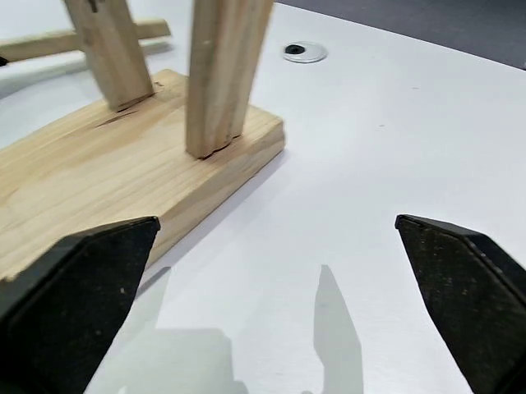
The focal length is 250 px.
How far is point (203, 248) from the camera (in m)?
0.153
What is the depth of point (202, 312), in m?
0.131
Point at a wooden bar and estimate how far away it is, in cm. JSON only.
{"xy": [228, 29], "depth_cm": 10.6}
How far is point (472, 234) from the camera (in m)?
0.066
